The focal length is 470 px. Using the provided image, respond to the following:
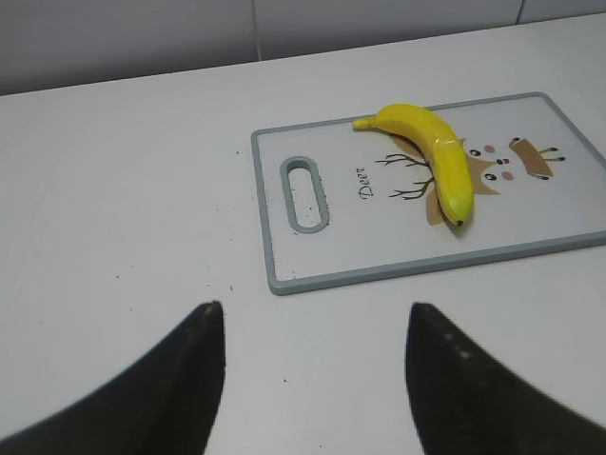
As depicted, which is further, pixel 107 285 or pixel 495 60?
pixel 495 60

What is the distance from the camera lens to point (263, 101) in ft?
1.96

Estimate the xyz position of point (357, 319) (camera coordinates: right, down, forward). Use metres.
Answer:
(0.046, 0.077, 0.395)

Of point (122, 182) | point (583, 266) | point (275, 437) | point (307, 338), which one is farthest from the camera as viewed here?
point (122, 182)

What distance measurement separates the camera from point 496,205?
461 mm

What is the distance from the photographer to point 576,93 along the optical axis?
1.891ft

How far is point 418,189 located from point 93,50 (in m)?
0.49

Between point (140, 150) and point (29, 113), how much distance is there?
17.9cm

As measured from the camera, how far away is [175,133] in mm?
564

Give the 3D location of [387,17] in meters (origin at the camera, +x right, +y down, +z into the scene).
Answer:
(0.124, -0.308, 0.680)

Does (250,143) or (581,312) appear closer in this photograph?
(581,312)

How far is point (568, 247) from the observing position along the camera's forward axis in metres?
0.43

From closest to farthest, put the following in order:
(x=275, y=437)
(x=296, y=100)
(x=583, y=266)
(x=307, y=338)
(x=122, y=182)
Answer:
(x=275, y=437)
(x=307, y=338)
(x=583, y=266)
(x=122, y=182)
(x=296, y=100)

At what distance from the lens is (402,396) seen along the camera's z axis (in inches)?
13.88

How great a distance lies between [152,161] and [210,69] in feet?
0.64

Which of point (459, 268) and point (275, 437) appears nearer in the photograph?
point (275, 437)

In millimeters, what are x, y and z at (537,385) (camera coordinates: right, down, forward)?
(175, 117, 353)

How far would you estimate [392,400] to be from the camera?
1.153 ft

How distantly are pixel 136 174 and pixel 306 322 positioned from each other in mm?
265

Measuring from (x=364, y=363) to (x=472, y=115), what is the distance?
337mm

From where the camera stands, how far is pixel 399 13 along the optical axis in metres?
0.68

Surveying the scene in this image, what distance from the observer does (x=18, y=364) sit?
1.258 ft

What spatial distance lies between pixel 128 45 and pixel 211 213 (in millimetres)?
333
